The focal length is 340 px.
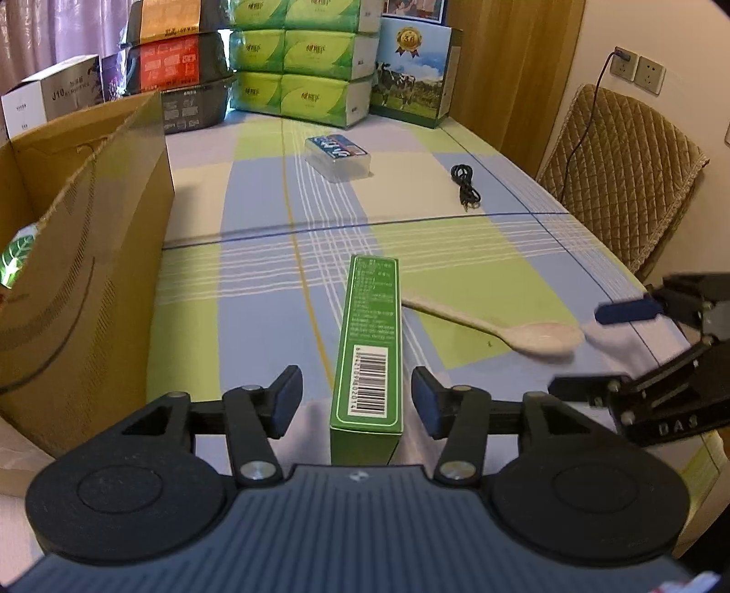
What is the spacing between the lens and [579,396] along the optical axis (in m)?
0.157

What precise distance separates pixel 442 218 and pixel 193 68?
0.454 m

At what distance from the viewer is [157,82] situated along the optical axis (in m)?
0.396

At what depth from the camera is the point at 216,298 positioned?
0.805 feet

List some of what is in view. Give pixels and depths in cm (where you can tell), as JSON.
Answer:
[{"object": "white plastic spoon", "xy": [541, 338], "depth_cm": 23.2}, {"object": "green carton", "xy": [368, 347]}, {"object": "checked worktop", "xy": [456, 237], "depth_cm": 33.3}, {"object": "cardboard box", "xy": [87, 256], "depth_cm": 12.4}]

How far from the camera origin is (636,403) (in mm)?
119

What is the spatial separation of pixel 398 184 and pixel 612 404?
33.6cm

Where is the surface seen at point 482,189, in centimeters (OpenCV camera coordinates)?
(16.5, -13.3, 41.7)

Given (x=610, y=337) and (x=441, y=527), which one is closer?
(x=441, y=527)

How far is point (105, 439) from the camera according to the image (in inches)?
2.26

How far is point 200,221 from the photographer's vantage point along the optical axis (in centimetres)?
31.2

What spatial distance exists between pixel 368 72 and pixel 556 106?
68.8cm

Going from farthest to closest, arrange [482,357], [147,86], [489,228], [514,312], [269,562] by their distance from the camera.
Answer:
1. [147,86]
2. [489,228]
3. [514,312]
4. [482,357]
5. [269,562]

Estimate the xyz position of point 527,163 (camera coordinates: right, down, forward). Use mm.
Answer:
(534, -401, 928)

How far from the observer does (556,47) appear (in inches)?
25.44

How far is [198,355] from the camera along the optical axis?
8.15 inches

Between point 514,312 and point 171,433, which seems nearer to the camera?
point 171,433

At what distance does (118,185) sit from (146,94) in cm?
16.5
